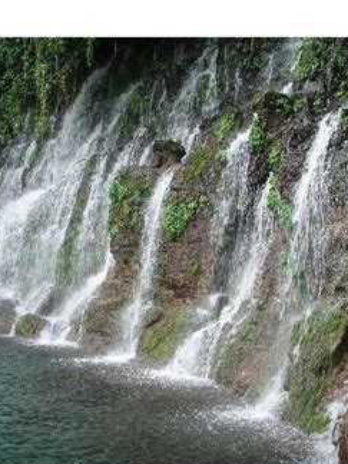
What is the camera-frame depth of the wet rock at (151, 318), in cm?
1053.1
